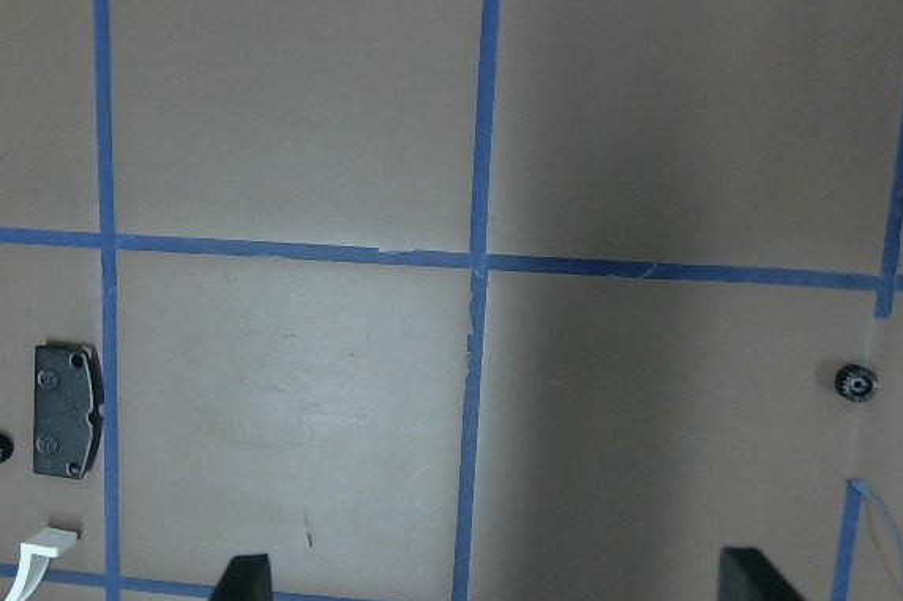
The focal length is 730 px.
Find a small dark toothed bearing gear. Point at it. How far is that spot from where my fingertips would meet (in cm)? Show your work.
Where the fingertips would meet: pixel (490, 566), depth ≈ 16.0 cm
Small dark toothed bearing gear: pixel (856, 380), depth ≈ 43.9 cm
Forward = object depth - fingertip depth = 43.9 - 16.0 = 27.9 cm
Right of the fingertips ≈ 24.1 cm
Down from the fingertips ≈ -1.1 cm
Straight-line distance = sqrt(forward^2 + right^2 + down^2) = sqrt(27.9^2 + 24.1^2 + (-1.1)^2) = 36.9 cm
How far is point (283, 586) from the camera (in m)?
0.499
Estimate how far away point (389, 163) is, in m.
0.450
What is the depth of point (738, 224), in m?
0.437
